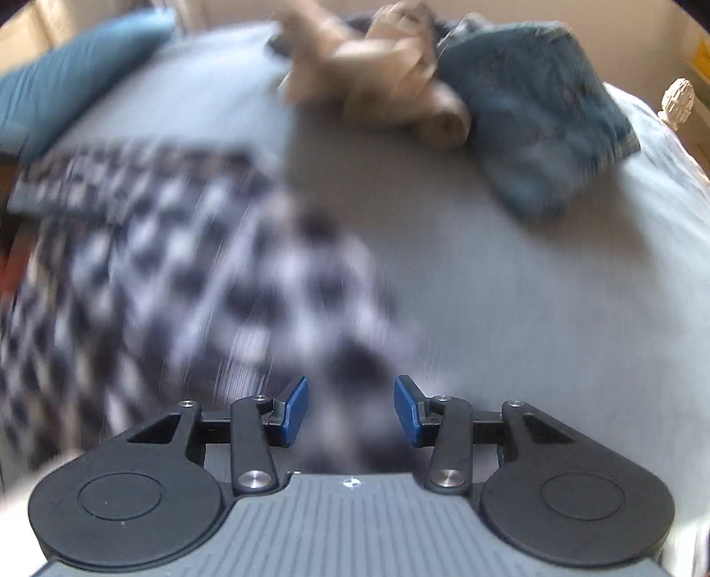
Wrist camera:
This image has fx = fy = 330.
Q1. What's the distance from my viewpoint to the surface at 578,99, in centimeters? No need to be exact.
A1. 22 cm

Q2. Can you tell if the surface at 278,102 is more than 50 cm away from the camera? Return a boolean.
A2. false

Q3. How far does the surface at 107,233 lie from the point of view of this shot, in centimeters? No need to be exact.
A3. 26 cm

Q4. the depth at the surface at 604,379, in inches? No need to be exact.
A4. 8 in

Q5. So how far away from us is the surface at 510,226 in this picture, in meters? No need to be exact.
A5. 0.25 m

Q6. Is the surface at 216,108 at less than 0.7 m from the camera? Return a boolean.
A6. true

